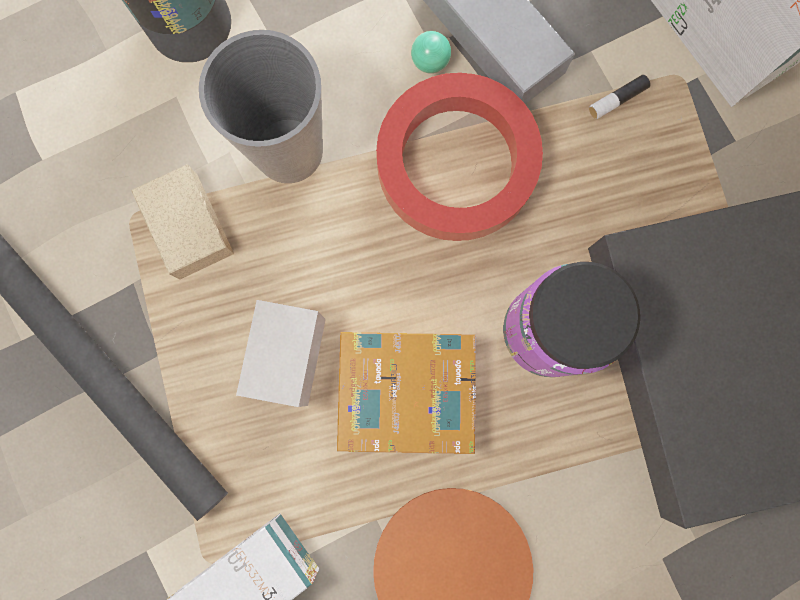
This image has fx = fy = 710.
### From the camera, how far is the battery @ (619, 96)?
The camera is 485 mm from the battery @ (619, 96).

### 800 mm — is the point at (665, 322) closer than that to the camera? Yes or no?
yes

### how far is the box @ (406, 393) from the battery @ (619, 96) in real life
250 mm or so.

### What's the depth to the box @ (406, 393)?
Approximately 441 mm.

### How far does the camera sit from the point at (315, 331)?
436 mm, roughly.

